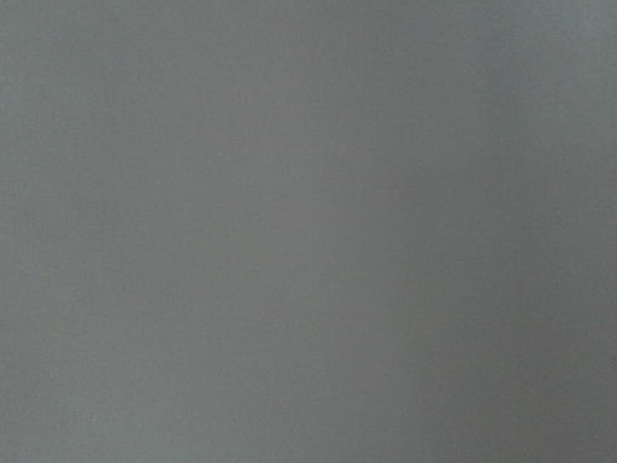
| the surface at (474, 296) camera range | 393 mm |
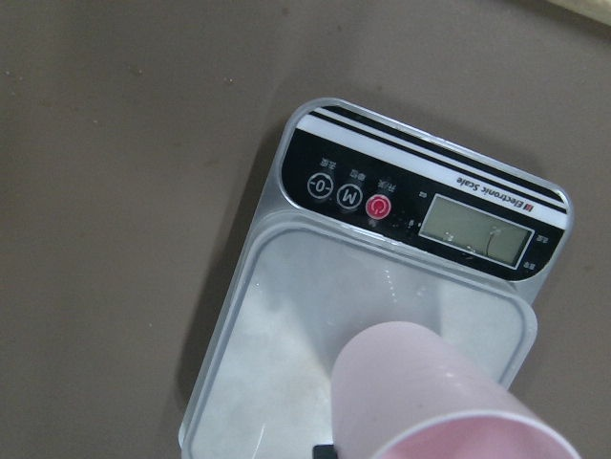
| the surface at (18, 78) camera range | 203 mm |
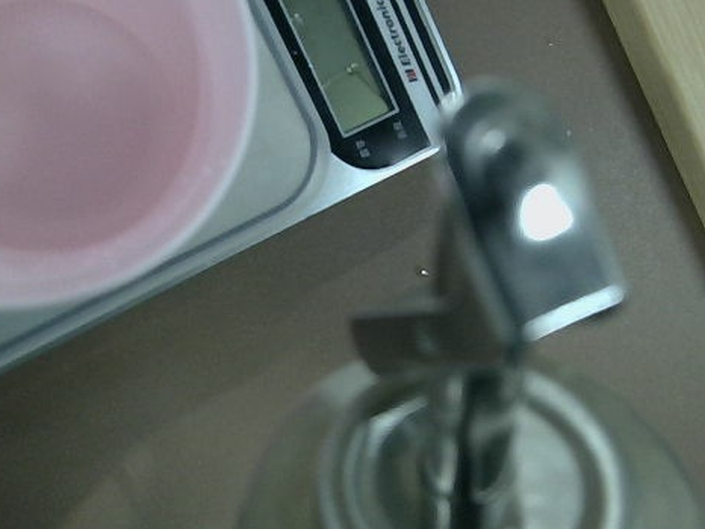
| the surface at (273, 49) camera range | 201 mm |
